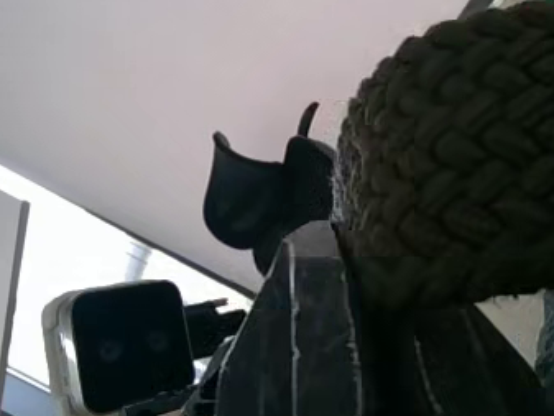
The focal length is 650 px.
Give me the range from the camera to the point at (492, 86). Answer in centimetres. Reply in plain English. Approximately 7.1 cm.
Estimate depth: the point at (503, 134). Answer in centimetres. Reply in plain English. That's 6.9 cm.
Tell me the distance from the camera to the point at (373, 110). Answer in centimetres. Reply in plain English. 8.0 cm, roughly.
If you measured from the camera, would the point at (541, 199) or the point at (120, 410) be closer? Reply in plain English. The point at (541, 199) is closer.
